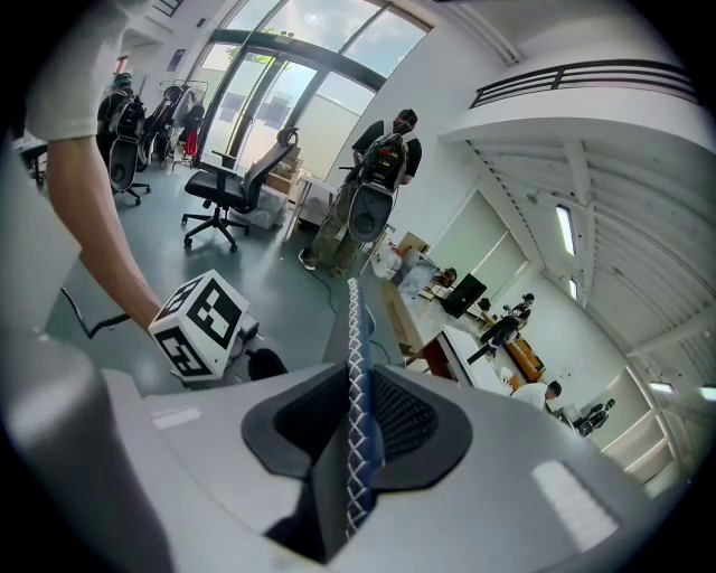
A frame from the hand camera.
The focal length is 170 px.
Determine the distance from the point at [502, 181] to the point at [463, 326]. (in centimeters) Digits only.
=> 323.5
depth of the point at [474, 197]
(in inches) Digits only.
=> 109.5
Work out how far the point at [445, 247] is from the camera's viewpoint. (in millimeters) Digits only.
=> 3375
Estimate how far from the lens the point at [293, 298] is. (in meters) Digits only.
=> 1.247
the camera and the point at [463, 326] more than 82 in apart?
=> Yes.
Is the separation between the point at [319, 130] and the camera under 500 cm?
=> Yes.
